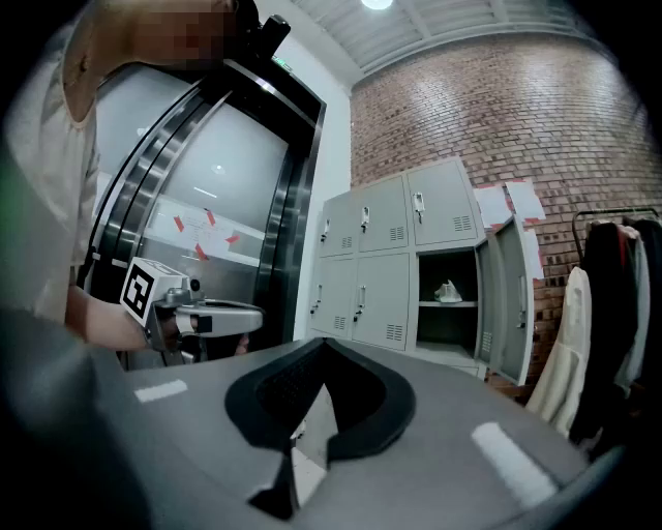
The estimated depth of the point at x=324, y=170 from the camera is 123cm.
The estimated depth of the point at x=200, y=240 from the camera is 70cm.
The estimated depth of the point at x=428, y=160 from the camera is 105cm.
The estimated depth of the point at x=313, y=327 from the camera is 90cm.
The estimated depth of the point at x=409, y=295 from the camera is 61cm.
